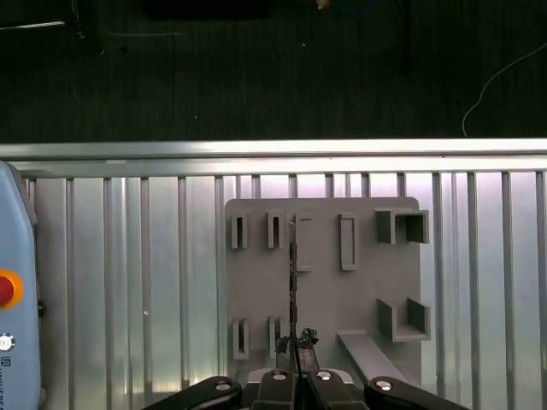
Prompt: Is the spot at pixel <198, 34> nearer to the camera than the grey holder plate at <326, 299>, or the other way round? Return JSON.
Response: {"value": "grey holder plate at <326, 299>"}

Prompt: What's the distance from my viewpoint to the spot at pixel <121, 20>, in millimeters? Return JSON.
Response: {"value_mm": 1153}

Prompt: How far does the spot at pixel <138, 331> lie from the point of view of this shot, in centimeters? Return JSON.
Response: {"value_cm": 35.8}

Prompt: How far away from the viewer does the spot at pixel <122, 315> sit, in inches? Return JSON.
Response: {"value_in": 14.1}

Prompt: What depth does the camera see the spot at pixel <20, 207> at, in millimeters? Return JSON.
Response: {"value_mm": 316}

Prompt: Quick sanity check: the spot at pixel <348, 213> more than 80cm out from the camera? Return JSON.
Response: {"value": false}

